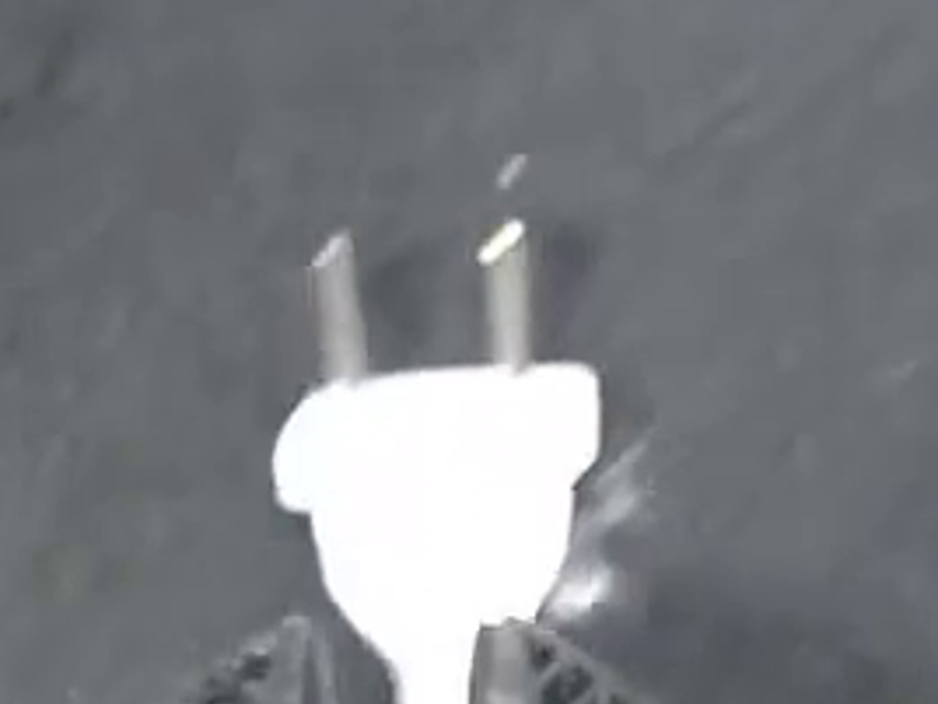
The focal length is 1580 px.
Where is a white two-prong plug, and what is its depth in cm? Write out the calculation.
Pixel: (439, 474)
Opposite edges: (274, 483), (568, 544)
Apparent size = √((568 − 274)² + (544 − 483)²) = 300 px
Actual size ≈ 2.6 cm
Depth = focal length × actual size / apparent size = 1580 × 2.6 / 300 = 13.7 cm
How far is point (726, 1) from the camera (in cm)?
12.4
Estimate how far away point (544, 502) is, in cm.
13.2
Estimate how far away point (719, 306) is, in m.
0.132
